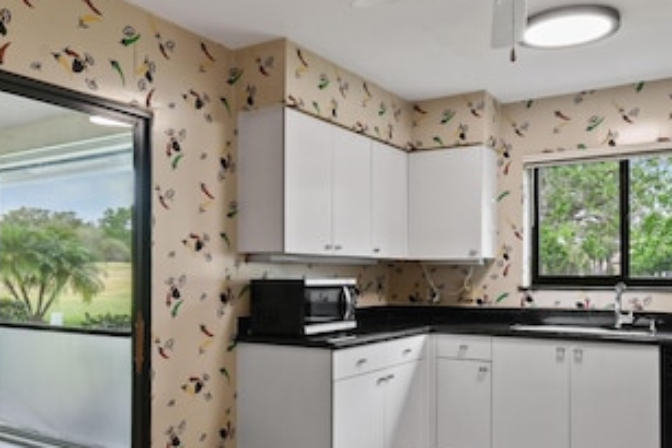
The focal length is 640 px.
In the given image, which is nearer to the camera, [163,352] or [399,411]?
[163,352]

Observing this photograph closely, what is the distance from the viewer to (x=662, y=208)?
421 centimetres

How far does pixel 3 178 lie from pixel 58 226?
0.32 metres

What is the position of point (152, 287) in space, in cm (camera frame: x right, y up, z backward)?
(-88, -31, -304)

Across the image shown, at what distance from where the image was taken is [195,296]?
3.27m

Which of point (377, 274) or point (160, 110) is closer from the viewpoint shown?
point (160, 110)

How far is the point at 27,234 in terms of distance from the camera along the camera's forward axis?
9.83 ft

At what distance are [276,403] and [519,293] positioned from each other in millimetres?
2030

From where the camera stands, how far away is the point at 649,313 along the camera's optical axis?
4058 mm

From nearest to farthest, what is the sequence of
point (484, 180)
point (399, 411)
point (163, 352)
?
point (163, 352), point (399, 411), point (484, 180)

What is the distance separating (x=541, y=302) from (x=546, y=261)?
327mm

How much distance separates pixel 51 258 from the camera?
122 inches

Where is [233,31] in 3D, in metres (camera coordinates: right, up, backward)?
(-0.53, 0.98, -3.40)

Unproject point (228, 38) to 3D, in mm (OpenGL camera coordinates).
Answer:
(-571, 974, -3494)

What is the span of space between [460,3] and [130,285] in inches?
80.3

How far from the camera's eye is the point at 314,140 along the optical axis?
3.64 metres

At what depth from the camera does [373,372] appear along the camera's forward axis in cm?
348

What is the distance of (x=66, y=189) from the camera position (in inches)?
121

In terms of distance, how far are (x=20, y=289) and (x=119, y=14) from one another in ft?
4.53

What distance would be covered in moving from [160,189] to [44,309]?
33.4 inches

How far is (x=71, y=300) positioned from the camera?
3.14 metres

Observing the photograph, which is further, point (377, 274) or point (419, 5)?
point (377, 274)

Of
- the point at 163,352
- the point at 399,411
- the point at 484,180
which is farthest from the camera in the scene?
the point at 484,180
